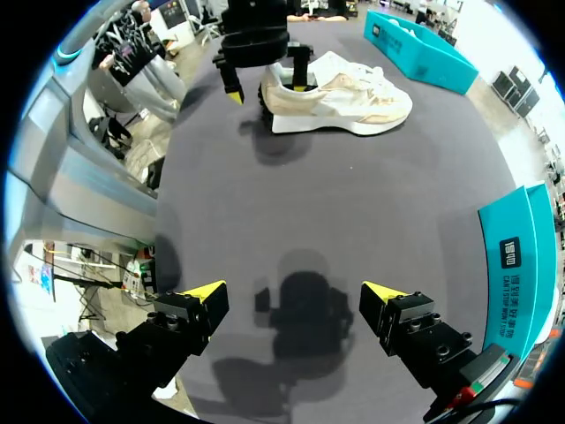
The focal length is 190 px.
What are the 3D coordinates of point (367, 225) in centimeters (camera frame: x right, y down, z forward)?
(10.7, 1.2, 25.8)

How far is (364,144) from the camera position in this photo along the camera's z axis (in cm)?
29.4

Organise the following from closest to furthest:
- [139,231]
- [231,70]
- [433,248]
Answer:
[231,70] < [433,248] < [139,231]

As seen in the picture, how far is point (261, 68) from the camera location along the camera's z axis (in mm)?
379

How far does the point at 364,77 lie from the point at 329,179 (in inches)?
7.39

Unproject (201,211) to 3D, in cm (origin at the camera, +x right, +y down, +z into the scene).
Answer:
(-15.4, -1.0, 28.0)

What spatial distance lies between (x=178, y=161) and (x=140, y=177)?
152.5 cm

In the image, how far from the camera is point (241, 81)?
367mm

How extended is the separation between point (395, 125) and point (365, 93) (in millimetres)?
94

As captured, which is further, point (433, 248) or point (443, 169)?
point (443, 169)

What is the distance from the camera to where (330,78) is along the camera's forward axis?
21.3 centimetres

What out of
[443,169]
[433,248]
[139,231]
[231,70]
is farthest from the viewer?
[139,231]

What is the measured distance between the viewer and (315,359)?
8.32 inches

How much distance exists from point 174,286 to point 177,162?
0.781ft

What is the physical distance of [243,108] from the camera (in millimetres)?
336

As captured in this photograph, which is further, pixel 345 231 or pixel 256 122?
pixel 256 122

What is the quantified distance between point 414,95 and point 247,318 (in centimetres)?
60.6

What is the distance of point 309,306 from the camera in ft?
0.769

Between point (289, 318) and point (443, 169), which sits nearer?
point (289, 318)

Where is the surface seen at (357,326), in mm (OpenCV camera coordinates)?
(89, 155, 222)

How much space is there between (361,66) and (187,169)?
370 mm

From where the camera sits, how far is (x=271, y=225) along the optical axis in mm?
267

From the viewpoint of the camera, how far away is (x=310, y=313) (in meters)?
0.232
